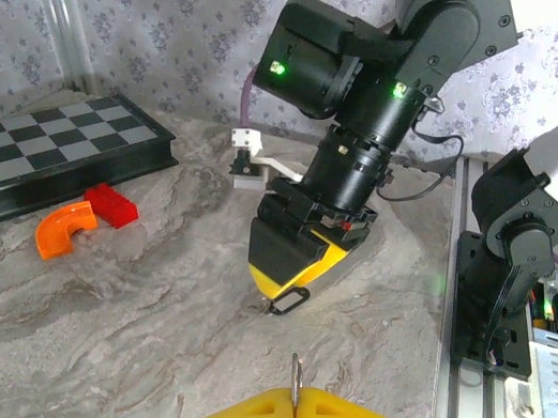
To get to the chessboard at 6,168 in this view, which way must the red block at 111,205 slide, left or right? left
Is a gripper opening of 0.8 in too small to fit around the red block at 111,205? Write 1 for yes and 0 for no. 1
